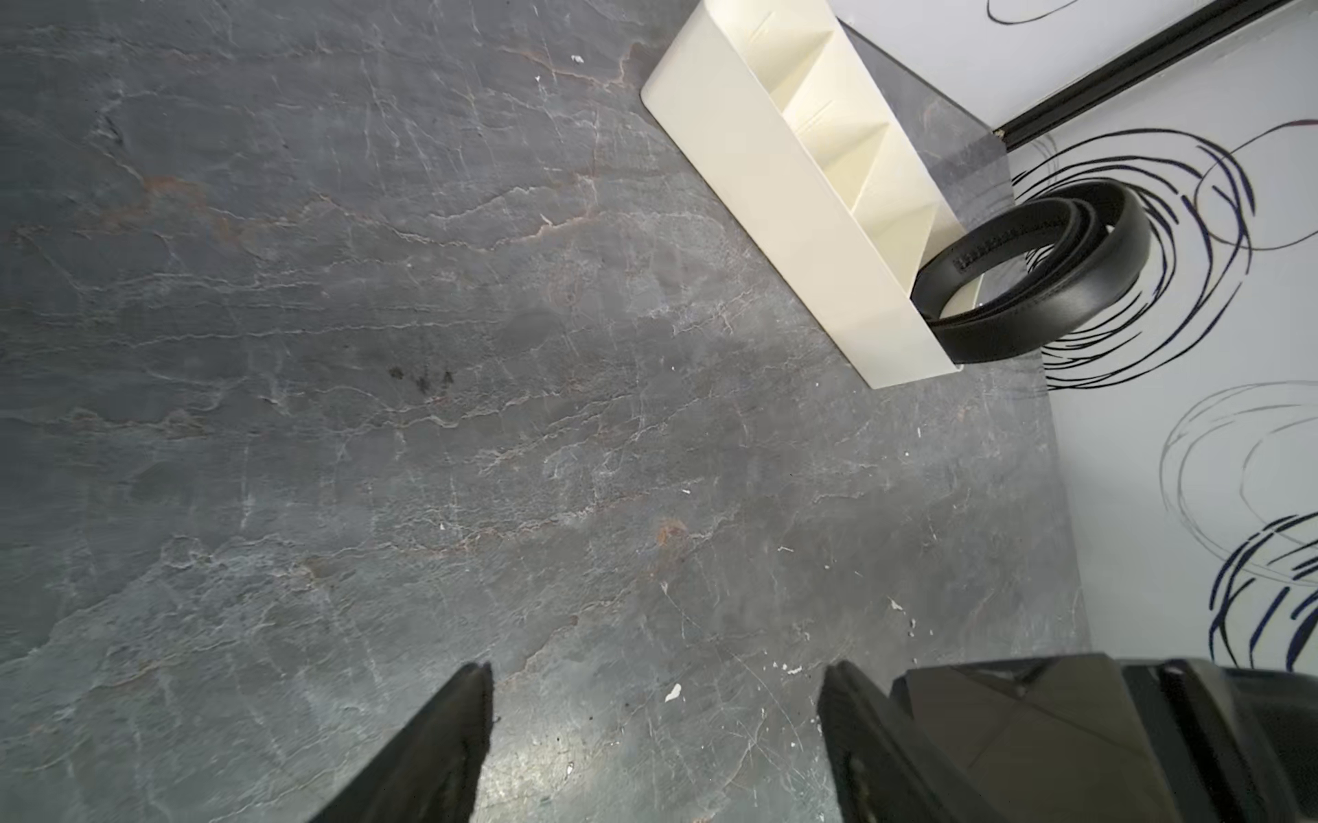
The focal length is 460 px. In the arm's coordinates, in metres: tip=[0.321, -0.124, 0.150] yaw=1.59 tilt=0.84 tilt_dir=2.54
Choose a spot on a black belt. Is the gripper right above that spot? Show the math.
Black belt: pixel (1091, 221)
Spot straight below the gripper: (486, 581)
Gap right in the image ≈ 0.315 m
Gap up in the image ≈ 0.195 m
Image right, in the arm's axes = (cos(yaw), sin(yaw)) = (cos(1.59), sin(1.59)) = (-0.019, 1.000)
Image up, in the arm's axes = (-sin(yaw), cos(yaw)) = (-1.000, -0.019)
Move = gap right × image right + gap up × image up = 0.315 × (-0.019, 1.000) + 0.195 × (-1.000, -0.019) = (-0.201, 0.311) m
New position = tip + move = (0.321, -0.124) + (-0.201, 0.311) = (0.120, 0.187) m
Distance to move = √((-0.201)² + 0.311²) = 0.370 m
Lined up (within 0.02 m)? 0.370 ≥ 0.02, so no
